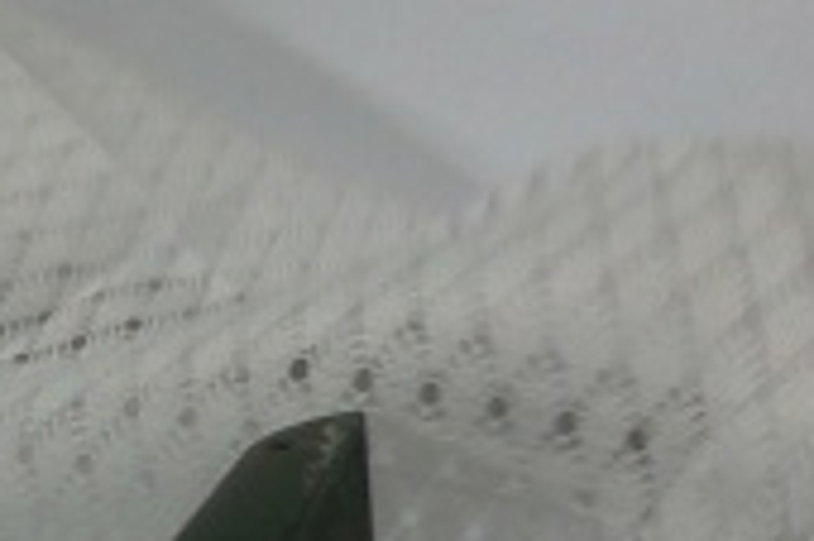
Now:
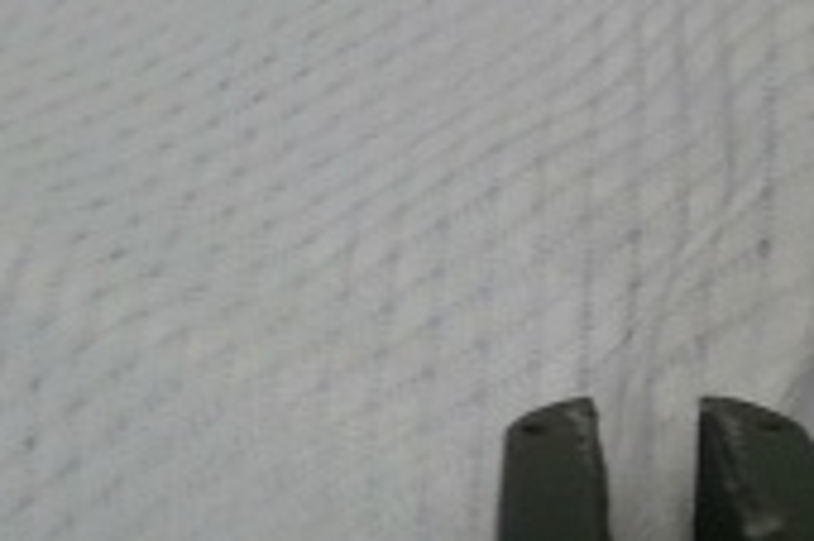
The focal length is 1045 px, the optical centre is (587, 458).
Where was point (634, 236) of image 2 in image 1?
out of view
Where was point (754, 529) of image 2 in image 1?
on the gripper
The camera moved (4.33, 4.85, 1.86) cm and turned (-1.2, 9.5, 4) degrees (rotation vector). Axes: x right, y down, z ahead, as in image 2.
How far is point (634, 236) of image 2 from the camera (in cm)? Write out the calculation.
Match in image 1: out of view, so can't triangulate
Depth ≈ 12.2 cm
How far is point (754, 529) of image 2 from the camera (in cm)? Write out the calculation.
Match in image 1: it moves with the camera, so can't triangulate
Depth ≈ 7.7 cm
